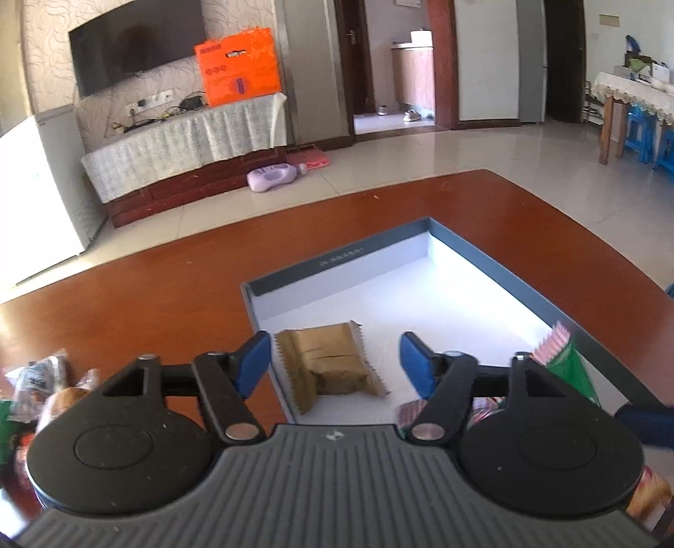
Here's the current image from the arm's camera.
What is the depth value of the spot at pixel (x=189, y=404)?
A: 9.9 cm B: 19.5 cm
B: 19.5 cm
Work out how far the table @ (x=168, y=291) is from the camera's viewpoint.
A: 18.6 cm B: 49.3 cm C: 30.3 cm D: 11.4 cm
C: 30.3 cm
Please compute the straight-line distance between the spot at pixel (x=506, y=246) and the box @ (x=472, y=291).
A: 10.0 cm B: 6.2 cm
A: 10.0 cm
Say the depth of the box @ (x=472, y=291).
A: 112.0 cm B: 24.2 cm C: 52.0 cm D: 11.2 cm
B: 24.2 cm
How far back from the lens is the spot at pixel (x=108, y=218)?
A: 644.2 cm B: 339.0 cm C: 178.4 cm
C: 178.4 cm
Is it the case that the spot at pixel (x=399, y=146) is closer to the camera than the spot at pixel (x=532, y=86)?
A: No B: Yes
B: Yes
